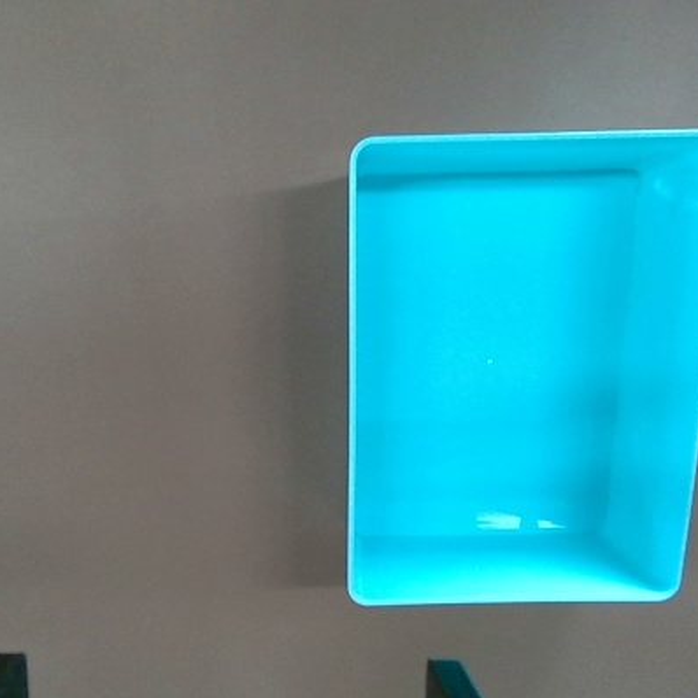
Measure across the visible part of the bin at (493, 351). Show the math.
Actual size: about 32.4 cm
Opposite edges: (541, 601), (544, 133)
Apparent size = sqrt((544 - 541)^2 + (601 - 133)^2) = 468 px
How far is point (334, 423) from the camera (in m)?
0.57
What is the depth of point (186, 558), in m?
0.60
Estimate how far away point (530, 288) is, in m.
0.54
